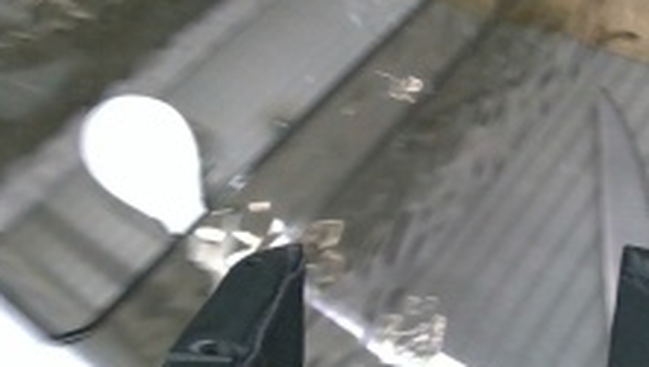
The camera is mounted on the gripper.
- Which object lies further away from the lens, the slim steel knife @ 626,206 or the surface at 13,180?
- the surface at 13,180
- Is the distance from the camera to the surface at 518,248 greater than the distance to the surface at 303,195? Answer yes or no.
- yes
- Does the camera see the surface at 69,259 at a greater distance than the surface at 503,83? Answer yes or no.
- yes
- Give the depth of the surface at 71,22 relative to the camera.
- 39.0 centimeters
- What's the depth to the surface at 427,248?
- 23.5 centimeters
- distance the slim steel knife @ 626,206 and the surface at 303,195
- 12.6 centimeters
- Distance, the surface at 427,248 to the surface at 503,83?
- 6.7 centimeters
